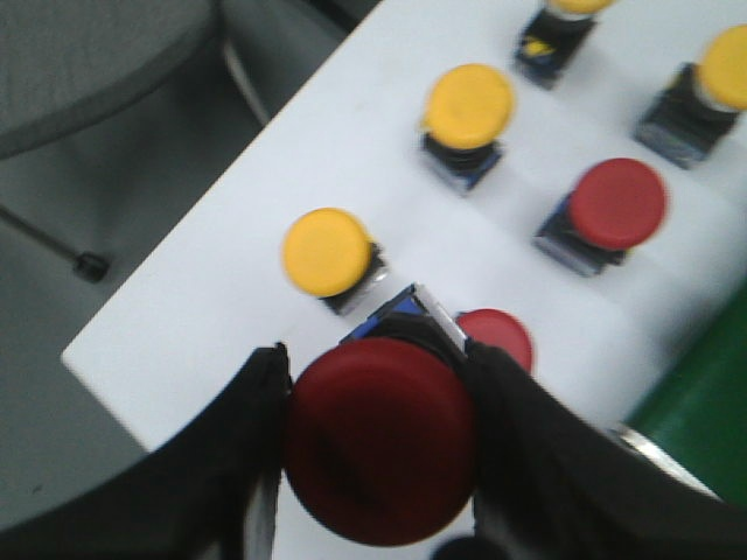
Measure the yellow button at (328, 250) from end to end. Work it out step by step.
Physical size ≈ 3.8 cm
Edge pixels: (286, 272), (365, 232)
Size in the image = √((365 - 286)² + (272 - 232)²) = 89 px
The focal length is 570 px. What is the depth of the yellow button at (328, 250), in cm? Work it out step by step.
Distance = focal length · physical size / size in the image = 570 · 3.8 / 89 = 24.3 cm
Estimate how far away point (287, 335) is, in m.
0.32
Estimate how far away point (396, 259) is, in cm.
31.6
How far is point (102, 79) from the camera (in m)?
0.71
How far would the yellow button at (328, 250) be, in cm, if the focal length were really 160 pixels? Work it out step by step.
Distance = focal length · physical size / size in the image = 160 · 3.8 / 89 = 6.8 cm
